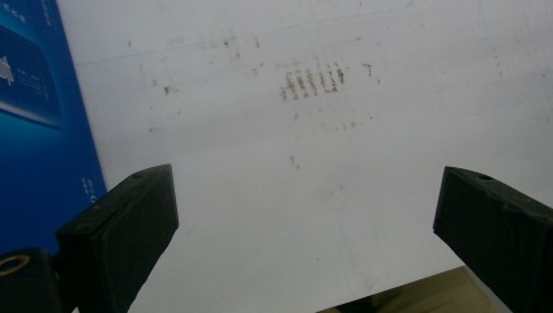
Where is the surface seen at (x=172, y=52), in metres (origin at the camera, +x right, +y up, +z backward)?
(-0.104, 0.104, -0.283)

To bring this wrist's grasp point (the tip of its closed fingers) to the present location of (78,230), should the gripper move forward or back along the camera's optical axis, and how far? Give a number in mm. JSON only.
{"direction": "back", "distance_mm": 54}

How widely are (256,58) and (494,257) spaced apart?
26.8 centimetres

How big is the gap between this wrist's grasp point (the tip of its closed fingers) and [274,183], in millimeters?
181

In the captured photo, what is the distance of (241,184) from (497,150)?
0.985 ft

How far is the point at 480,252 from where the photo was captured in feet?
0.254

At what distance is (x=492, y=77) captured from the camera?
1.089ft

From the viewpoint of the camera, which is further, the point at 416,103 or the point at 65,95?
the point at 416,103

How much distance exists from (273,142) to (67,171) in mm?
177

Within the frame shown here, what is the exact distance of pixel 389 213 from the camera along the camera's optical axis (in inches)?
12.22

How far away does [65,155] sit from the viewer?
0.218 m

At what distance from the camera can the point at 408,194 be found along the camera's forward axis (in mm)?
314

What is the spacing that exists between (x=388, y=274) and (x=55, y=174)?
32.1 centimetres

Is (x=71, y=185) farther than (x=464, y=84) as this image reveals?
No

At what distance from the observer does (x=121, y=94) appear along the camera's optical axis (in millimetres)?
275

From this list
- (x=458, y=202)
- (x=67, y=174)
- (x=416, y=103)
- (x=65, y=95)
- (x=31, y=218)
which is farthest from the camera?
(x=416, y=103)

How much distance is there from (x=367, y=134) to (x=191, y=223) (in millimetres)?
206

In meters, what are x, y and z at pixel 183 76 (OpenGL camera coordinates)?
(-0.094, 0.081, -0.283)

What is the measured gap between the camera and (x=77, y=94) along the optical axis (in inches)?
10.27

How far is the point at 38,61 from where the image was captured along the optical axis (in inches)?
8.40

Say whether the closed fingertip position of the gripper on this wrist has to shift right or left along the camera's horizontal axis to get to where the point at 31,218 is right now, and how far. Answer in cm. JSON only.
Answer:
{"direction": "left", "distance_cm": 15.6}

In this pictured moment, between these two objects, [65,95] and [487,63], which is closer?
[65,95]

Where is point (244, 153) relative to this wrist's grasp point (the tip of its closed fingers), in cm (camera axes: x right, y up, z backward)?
(-4.3, 1.1, -17.6)

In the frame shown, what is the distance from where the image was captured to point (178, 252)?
27.8 cm

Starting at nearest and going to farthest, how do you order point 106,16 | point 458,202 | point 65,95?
1. point 458,202
2. point 65,95
3. point 106,16

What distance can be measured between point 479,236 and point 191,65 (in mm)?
276

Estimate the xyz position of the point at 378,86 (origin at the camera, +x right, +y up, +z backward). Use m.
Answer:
(0.113, 0.078, -0.312)
